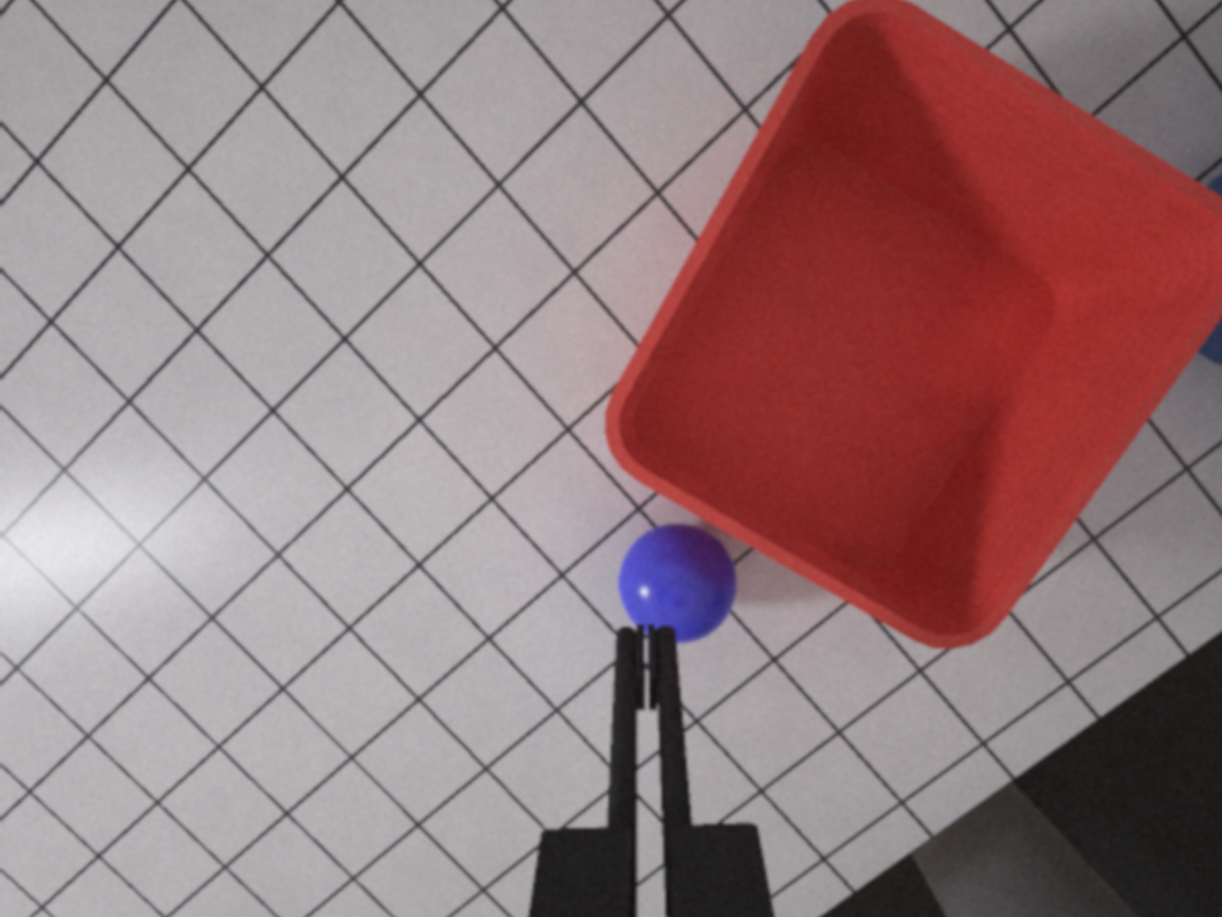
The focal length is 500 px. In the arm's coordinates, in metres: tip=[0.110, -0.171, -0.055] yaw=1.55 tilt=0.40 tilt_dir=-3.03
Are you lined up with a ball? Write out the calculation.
Ball: pixel (678, 580)
Spot straight below the gripper: (649, 608)
Error right in the picture: about 0.010 m
Error up in the picture: about 0.010 m
Picture right, in the arm's axes = (cos(yaw), sin(yaw)) = (cos(1.55), sin(1.55)) = (0.021, 1.000)
Picture up, in the arm's axes = (-sin(yaw), cos(yaw)) = (-1.000, 0.021)
Move = error right * picture right + error up * picture up = 0.010 * (0.021, 1.000) + 0.010 * (-1.000, 0.021) = (-0.010, 0.010) m
Goal = tip + move = (0.110, -0.171) + (-0.010, 0.010) = (0.100, -0.161) m
Distance to move = sqrt((-0.010)^2 + 0.010^2) = 0.014 m
Lined up (within 0.02 m)? 0.014 < 0.02, so yes
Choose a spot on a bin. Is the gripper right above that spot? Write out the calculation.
Bin: pixel (922, 324)
Spot straight below the gripper: (649, 608)
Error right in the picture: about 0.101 m
Error up in the picture: about 0.095 m
Picture right, in the arm's axes = (cos(yaw), sin(yaw)) = (cos(1.55), sin(1.55)) = (0.021, 1.000)
Picture up, in the arm's axes = (-sin(yaw), cos(yaw)) = (-1.000, 0.021)
Move = error right * picture right + error up * picture up = 0.101 * (0.021, 1.000) + 0.095 * (-1.000, 0.021) = (-0.093, 0.103) m
Goal = tip + move = (0.110, -0.171) + (-0.093, 0.103) = (0.017, -0.068) m
Distance to move = sqrt((-0.093)^2 + 0.103^2) = 0.139 m
Lined up (within 0.02 m)? 0.139 >= 0.02, so no
